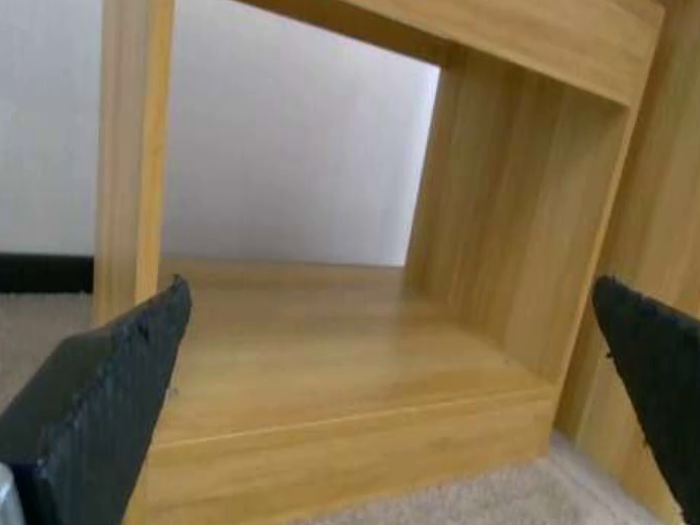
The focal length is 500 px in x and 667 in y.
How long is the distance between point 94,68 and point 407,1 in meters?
0.505

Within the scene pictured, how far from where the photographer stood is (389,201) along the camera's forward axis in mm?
1076

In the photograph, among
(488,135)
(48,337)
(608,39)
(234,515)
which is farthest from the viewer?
(488,135)

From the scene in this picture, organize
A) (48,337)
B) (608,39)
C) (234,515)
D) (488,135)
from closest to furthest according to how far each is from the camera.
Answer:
(234,515) < (608,39) < (48,337) < (488,135)

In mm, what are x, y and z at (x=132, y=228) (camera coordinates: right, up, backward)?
(-165, 19, -379)

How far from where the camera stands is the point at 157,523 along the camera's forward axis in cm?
42.8

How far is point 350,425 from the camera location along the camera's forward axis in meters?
0.514

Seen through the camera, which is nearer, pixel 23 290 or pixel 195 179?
pixel 23 290

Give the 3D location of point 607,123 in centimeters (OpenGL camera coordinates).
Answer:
(33.4, 13.4, -63.5)

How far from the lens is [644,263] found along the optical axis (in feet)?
2.196

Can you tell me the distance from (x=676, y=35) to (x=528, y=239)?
0.883 feet

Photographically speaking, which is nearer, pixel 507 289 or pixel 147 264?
pixel 147 264

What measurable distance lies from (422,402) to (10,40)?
2.088ft

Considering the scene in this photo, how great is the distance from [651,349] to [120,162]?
1.417 feet

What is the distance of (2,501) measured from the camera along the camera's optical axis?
0.205ft

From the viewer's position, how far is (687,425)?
9.2cm

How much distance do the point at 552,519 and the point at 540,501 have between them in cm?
2.7

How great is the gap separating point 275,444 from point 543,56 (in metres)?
0.402

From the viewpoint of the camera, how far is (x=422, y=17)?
0.435 m

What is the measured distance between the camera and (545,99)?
0.717 m

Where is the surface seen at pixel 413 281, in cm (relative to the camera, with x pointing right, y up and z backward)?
(12.3, -2.8, -94.0)

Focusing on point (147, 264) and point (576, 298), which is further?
point (576, 298)

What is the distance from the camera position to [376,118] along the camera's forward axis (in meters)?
1.009
